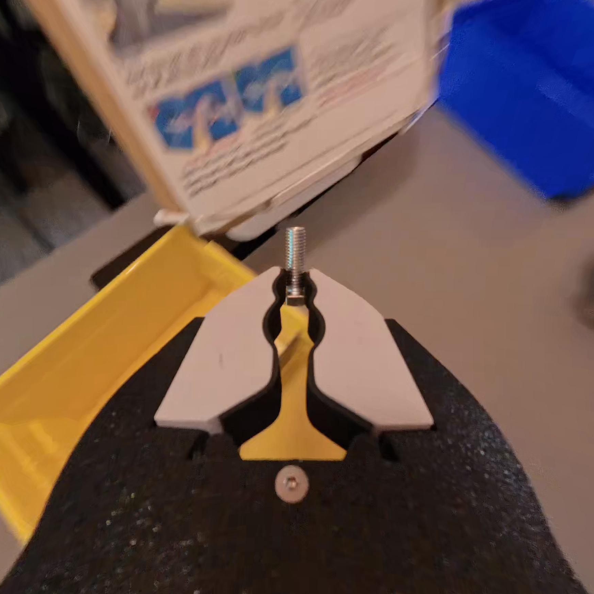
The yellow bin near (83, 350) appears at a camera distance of 23.3 cm.
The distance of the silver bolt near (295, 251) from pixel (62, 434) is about 27.6 cm.
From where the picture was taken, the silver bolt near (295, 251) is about 13.0 cm away.
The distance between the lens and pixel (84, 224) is 122.4 cm.
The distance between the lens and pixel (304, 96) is 22.9 cm.
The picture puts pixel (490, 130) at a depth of 40.6 cm.
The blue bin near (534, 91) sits 33.7 cm from the camera.
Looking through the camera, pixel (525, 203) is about 38.9 cm away.
